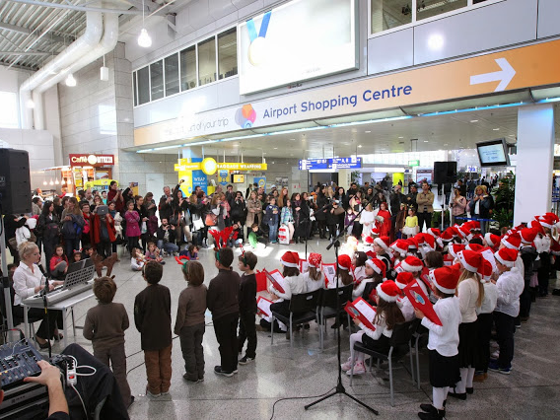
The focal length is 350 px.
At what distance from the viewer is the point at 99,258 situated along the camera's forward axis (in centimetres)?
782

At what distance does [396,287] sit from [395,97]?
19.7 feet

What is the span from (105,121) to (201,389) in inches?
630

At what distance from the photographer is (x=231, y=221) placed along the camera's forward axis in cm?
1137

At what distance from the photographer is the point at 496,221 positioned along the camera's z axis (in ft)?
27.9

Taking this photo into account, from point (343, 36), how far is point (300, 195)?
16.2ft

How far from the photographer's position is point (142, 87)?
15720 millimetres

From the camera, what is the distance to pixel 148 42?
861 cm

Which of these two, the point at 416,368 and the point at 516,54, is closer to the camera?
the point at 416,368

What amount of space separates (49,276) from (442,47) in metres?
8.66

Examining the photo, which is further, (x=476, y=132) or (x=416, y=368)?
(x=476, y=132)

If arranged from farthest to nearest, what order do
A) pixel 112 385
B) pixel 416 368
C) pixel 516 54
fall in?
pixel 516 54
pixel 416 368
pixel 112 385

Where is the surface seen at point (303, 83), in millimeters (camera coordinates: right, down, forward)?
(638, -3530, 9882)

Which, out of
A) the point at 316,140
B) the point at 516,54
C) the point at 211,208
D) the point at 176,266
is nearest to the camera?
the point at 516,54

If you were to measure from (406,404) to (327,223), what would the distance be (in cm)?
898

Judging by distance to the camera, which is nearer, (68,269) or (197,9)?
(68,269)

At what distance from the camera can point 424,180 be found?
10508 mm

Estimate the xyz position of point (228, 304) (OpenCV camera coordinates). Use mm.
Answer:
(-552, 999, 3740)

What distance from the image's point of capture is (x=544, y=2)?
6334 mm

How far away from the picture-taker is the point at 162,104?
578 inches

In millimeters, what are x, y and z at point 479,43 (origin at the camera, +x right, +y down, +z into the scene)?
(3916, -3264, 7068)

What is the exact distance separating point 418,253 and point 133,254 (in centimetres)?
675

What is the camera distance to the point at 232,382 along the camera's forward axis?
12.4 feet
